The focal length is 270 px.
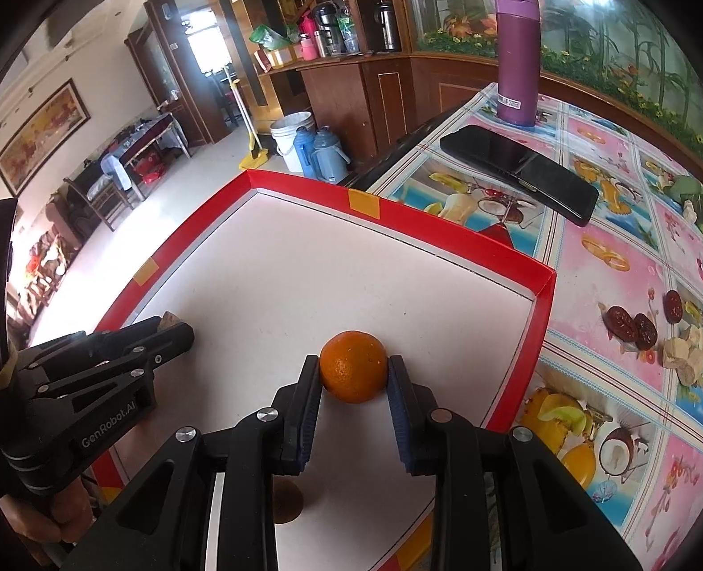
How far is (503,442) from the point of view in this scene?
0.065 meters

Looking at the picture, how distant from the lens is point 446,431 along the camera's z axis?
6.7 centimetres

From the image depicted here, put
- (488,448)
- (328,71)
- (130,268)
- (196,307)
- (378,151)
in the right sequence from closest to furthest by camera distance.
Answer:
(488,448) → (196,307) → (328,71) → (378,151) → (130,268)

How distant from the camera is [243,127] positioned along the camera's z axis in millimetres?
2906

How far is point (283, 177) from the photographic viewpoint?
0.684 feet

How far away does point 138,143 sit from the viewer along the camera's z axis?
209.3 centimetres

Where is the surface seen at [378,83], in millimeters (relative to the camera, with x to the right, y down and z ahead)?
(133, -983, 1062)

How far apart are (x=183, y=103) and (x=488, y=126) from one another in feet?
12.414

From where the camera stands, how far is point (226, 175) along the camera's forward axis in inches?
81.29

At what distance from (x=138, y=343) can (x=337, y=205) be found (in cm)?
15.8

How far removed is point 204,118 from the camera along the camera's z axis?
255.5cm

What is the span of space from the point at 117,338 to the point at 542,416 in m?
0.253

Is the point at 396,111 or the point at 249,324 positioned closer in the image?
the point at 249,324

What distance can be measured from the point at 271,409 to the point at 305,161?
164.8 centimetres

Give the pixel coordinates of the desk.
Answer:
(620, 263)

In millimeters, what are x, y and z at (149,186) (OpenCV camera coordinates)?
(-2575, -1292, 2636)

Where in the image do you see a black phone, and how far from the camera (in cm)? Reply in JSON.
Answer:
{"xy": [518, 172], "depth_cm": 20.4}

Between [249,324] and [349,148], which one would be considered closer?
[249,324]

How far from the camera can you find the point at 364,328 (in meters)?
0.143

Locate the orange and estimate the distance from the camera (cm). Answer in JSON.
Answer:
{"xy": [353, 373], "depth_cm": 10.4}
